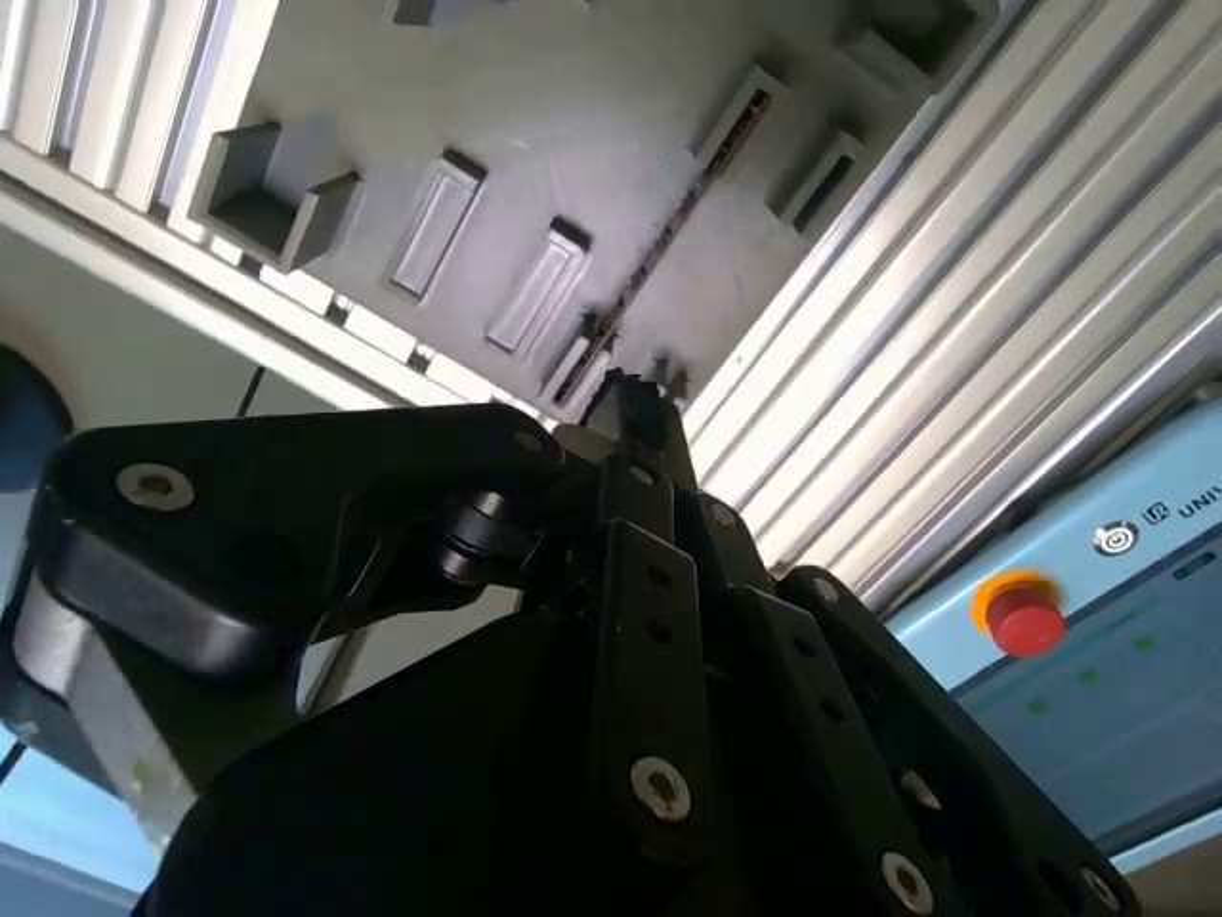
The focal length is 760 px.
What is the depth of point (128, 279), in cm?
32.1
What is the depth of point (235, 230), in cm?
26.5
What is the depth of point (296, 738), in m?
0.061
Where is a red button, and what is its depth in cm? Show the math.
Pixel: (1024, 619)
Edge pixels: (1005, 591), (1043, 652)
Size in the image = √((1043 - 1005)² + (652 - 591)²) = 72 px
True size ≈ 3.0 cm
Distance from the camera = focal length · true size / size in the image = 760 · 3.0 / 72 = 31.7 cm
